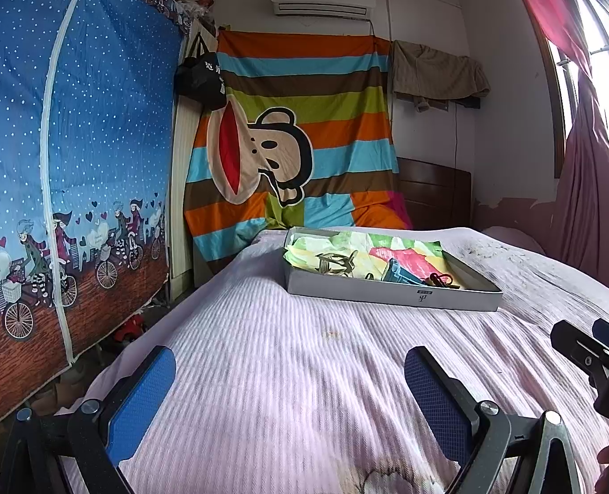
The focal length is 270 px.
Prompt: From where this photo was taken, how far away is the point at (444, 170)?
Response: It's roughly 68.5 in from the lens.

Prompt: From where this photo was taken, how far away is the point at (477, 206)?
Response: It's roughly 68.2 in from the lens.

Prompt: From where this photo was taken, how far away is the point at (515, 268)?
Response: It's roughly 19.3 in from the lens.

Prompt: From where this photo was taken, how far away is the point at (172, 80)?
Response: It's roughly 38.7 in from the lens.

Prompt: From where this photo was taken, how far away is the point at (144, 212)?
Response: It's roughly 35.3 in from the lens.

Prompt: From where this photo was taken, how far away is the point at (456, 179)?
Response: It's roughly 68.6 in from the lens.

